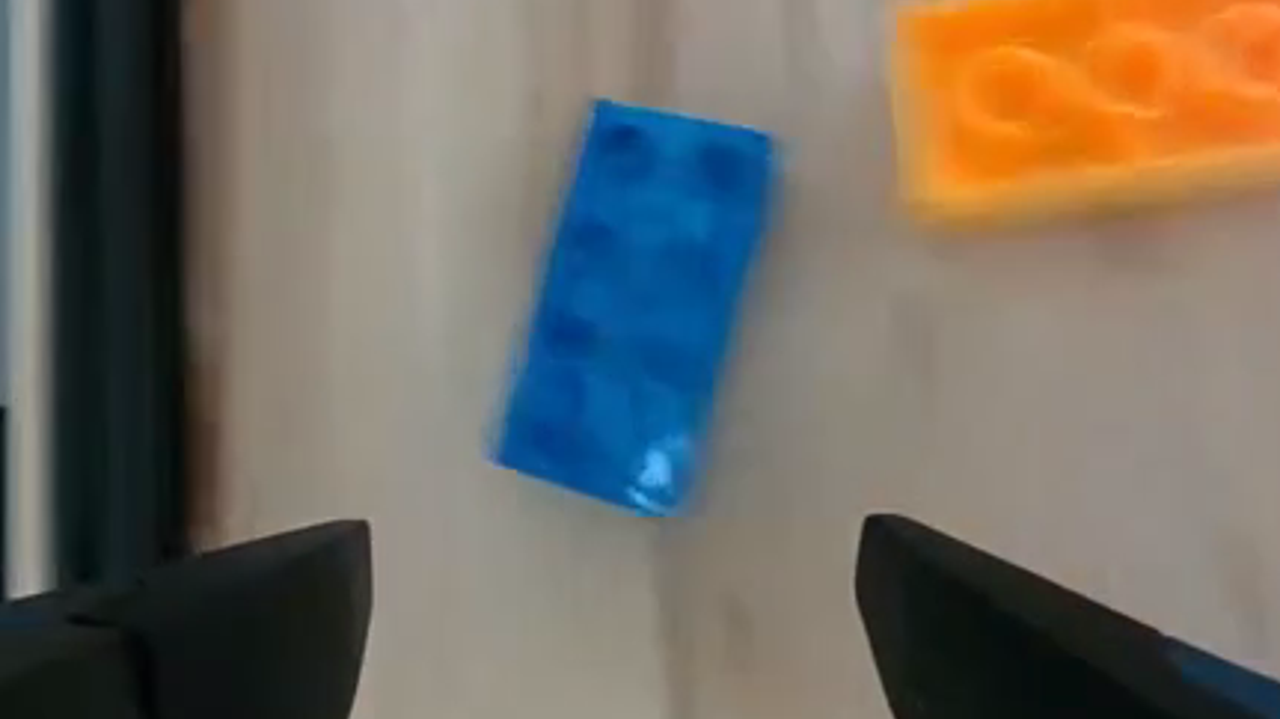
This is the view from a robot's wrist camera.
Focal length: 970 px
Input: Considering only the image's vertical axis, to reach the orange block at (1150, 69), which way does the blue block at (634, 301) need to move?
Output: Up.
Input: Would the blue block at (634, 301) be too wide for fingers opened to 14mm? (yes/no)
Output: Yes.
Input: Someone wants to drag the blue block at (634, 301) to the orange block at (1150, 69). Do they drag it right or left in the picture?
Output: Right.
